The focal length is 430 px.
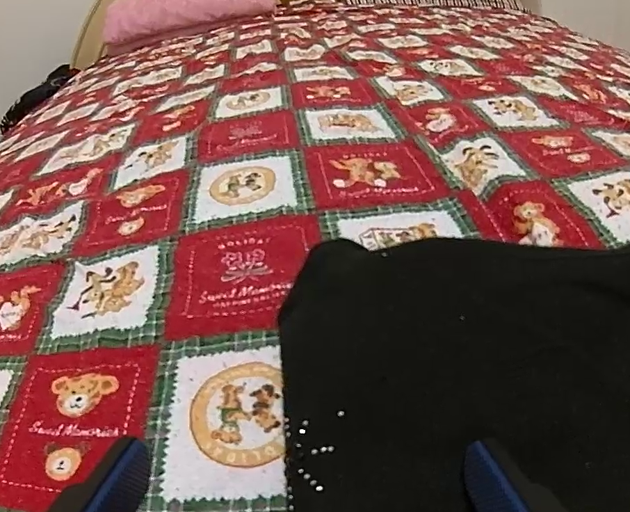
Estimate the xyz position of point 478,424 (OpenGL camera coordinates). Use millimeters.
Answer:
(48, -48, -111)

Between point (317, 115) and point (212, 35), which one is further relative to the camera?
point (212, 35)

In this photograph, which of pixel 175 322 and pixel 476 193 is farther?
pixel 476 193

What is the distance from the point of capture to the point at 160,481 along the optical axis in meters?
0.144

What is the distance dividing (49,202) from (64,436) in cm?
29.2

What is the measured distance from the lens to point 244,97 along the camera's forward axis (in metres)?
0.471

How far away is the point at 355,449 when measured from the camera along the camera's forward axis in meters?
0.116

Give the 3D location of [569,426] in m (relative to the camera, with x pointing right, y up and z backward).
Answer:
(0.078, -0.048, -0.105)

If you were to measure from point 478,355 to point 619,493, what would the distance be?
64 mm

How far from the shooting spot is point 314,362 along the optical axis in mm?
141

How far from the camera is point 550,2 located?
4.895 ft

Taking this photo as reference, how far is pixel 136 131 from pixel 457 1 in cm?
125.0

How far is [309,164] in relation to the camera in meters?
0.330

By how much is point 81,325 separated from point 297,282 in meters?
0.141

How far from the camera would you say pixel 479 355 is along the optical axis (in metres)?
0.126

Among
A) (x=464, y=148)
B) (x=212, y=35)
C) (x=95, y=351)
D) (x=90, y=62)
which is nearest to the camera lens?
(x=95, y=351)

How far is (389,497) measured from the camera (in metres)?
0.102

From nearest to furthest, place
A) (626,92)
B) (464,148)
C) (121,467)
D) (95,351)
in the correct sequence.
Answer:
(121,467), (95,351), (464,148), (626,92)

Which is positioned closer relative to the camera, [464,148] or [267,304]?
[267,304]

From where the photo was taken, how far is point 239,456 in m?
0.151

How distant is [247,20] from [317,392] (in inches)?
51.88

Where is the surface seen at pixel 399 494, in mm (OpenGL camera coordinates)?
(24, -65, -102)

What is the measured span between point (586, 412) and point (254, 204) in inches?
9.54
